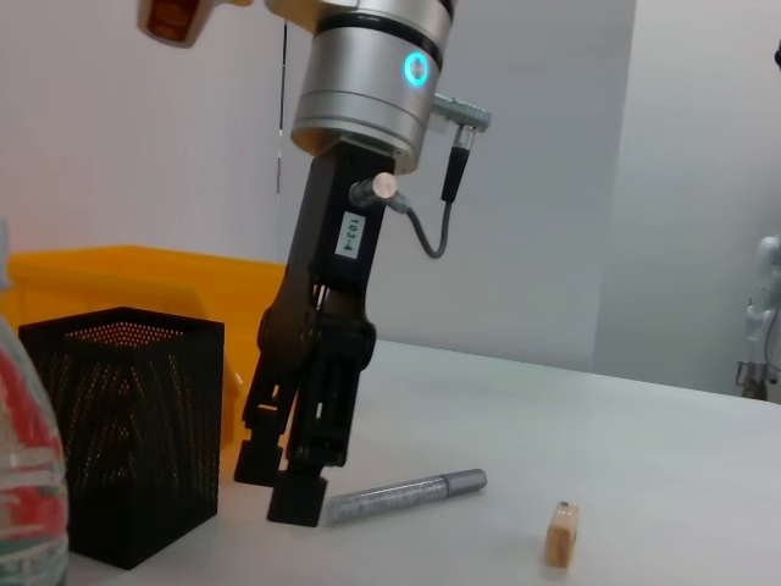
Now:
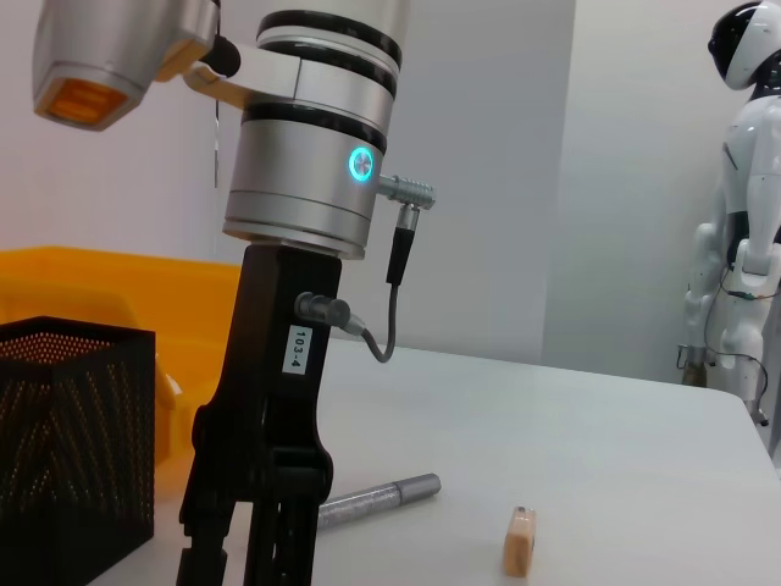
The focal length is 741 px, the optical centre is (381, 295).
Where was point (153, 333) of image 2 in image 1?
[222, 325]
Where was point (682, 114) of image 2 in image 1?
[747, 125]
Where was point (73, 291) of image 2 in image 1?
[150, 285]
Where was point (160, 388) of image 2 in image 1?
[227, 377]
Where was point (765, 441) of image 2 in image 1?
out of view
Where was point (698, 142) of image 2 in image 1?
[763, 153]
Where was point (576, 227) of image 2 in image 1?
[634, 238]
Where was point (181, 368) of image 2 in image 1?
[243, 361]
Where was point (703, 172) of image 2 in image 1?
[767, 185]
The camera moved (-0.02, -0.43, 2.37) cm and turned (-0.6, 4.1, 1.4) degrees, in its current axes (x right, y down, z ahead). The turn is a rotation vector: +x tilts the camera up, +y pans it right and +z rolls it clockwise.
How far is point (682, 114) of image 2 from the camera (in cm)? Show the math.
Match in image 1: (747, 125)
Lens distortion: small
Without the rotation = (747, 125) rotated by (0.6, -4.1, -1.4) degrees = (680, 114)
Parallax in x = 680 - 682 = -2 px, too small to triangulate
Estimated depth ≈ 237.6 cm
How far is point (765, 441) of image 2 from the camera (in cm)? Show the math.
Match in image 1: out of view, so can't triangulate
Estimated depth ≈ 187.8 cm
